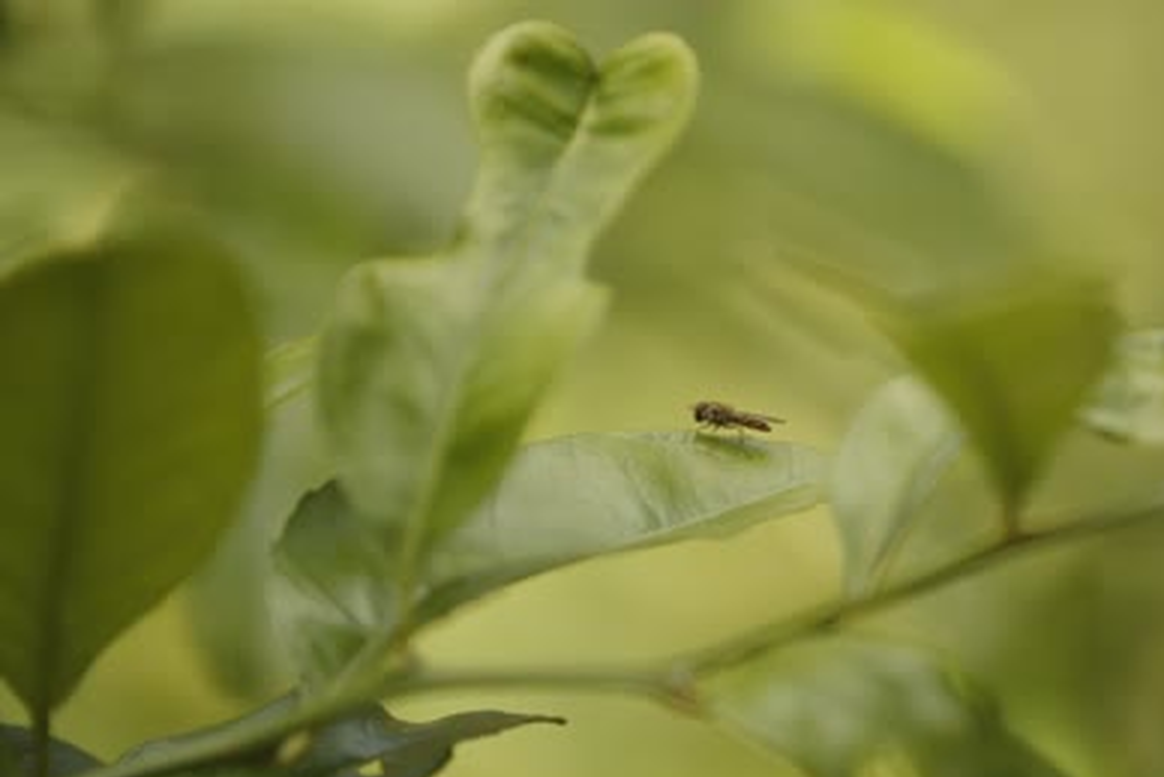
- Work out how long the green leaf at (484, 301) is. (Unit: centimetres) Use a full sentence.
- Judging from the image, the green leaf at (484, 301) is about 5.4 centimeters long.
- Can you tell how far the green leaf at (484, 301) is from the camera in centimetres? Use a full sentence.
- As far as I can tell, the green leaf at (484, 301) is 27.2 centimeters from the camera.
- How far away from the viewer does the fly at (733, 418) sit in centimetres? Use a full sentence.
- Along the camera's viewing axis, the fly at (733, 418) is 34.7 centimeters out.
